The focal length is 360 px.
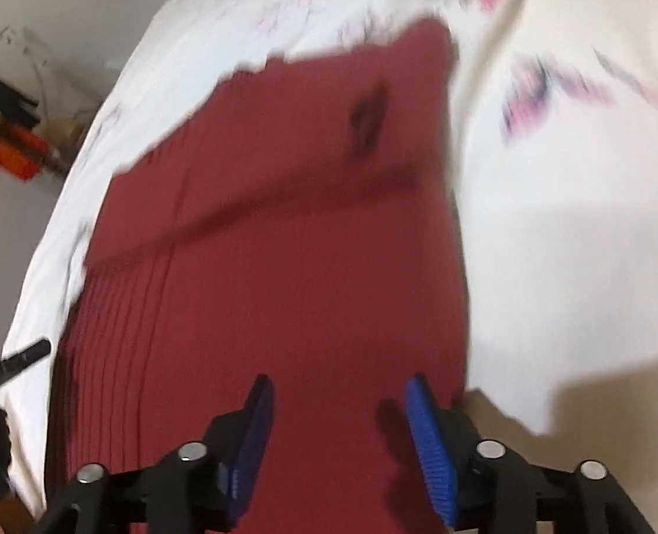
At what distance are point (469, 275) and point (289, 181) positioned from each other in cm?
15.6

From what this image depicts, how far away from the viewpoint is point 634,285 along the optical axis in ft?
0.403

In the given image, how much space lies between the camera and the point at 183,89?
0.559m

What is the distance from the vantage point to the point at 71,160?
6.141ft

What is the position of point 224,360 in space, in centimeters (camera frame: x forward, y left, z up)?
(23.0, 7.0, -6.2)

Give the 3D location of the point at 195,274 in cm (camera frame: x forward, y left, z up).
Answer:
(28.2, 10.9, -0.5)

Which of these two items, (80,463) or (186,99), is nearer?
(80,463)

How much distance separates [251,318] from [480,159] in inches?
6.92

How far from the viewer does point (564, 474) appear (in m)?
0.064

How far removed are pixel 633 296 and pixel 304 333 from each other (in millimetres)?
178

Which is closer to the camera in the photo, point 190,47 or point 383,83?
point 383,83

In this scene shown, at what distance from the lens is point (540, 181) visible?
16.8 cm

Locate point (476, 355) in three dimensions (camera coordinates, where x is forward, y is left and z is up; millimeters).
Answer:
(155, -69, -41)

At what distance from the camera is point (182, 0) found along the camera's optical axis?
37.13 inches

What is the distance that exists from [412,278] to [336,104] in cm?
18.2

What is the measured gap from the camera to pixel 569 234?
0.488 ft

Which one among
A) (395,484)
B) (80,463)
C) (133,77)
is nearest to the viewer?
(395,484)

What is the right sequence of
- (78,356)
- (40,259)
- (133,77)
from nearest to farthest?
(78,356), (40,259), (133,77)

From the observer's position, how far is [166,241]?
0.327 meters

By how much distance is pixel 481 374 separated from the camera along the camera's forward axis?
15.0 centimetres

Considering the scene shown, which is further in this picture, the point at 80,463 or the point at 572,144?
the point at 80,463

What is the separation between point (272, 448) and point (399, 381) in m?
0.085

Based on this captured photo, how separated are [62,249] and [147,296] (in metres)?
0.382
